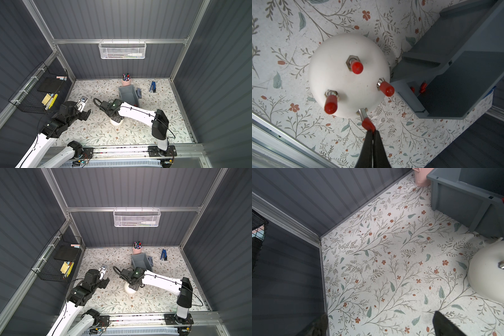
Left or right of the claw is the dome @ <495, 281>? right
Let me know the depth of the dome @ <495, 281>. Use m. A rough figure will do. 0.19 m
